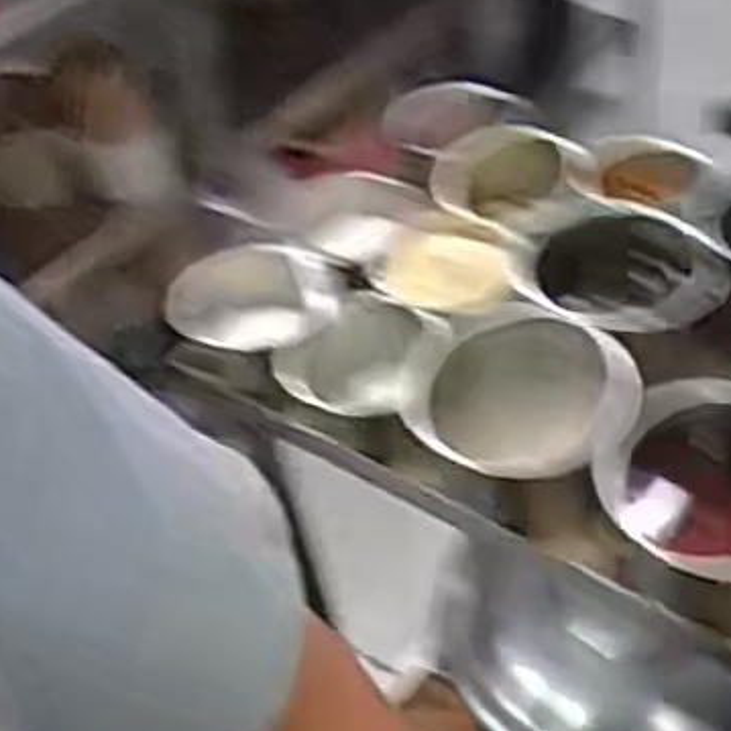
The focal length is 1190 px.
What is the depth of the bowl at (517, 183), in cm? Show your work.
Endpoints: (432, 164), (582, 164)
True span ≈ 13.4 cm
Span in the image = 582 - 432 = 150 px
Distance from the camera = focal length * true span / span in the image = 1190 * 13.4 / 150 = 106.3 cm
